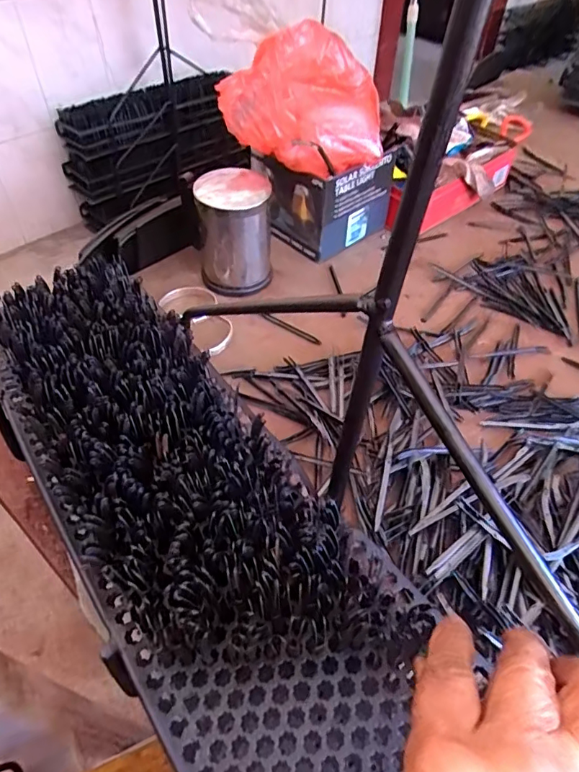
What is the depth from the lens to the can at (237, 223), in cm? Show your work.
Opposite edges: (232, 167), (232, 295)
Real size parallel to the image plane ≈ 14.6 cm
Apparent size = 295 - 167 = 128 px
Focal length ≈ 500 px
Distance from the camera = focal length × real size / apparent size = 500 × 14.6 / 128 = 57.0 cm
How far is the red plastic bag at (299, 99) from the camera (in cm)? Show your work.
Opposite edges: (217, 99), (379, 99)
Real size parallel to the image plane ≈ 17.9 cm
Apparent size = 379 - 217 = 162 px
Distance from the camera = focal length × real size / apparent size = 500 × 17.9 / 162 = 55.2 cm
